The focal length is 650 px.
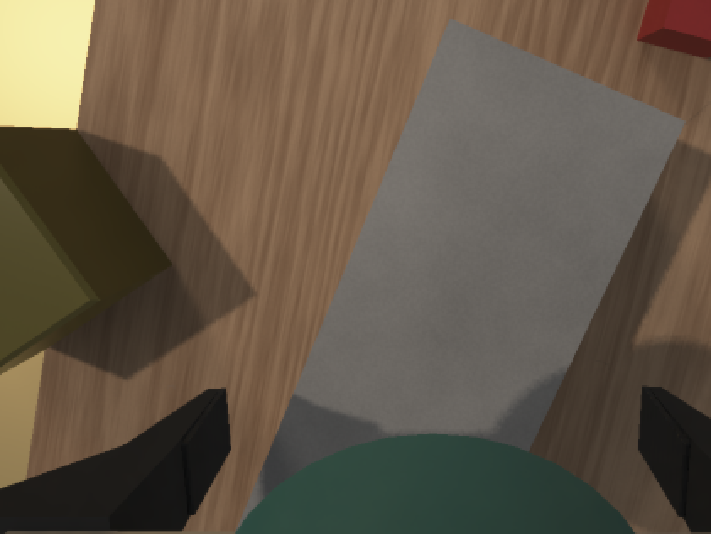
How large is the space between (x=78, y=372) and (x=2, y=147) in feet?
0.303

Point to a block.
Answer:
(477, 257)

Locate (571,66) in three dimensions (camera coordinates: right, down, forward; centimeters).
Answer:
(7.1, -6.5, 20.6)

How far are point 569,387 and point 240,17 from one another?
167 mm

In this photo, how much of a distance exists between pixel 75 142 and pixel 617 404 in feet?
0.663

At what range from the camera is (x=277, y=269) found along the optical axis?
0.745 feet

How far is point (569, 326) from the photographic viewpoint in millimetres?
162

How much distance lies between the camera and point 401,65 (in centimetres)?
21.1

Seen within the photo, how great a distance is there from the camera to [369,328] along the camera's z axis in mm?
167

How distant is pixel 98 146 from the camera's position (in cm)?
22.5

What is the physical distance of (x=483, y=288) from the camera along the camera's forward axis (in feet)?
0.532

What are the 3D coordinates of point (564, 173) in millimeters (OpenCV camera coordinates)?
(51, -23, 155)

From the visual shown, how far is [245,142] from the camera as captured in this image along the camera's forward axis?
220 mm

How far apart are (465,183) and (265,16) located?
0.099 m

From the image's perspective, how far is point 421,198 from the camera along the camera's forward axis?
0.160 meters
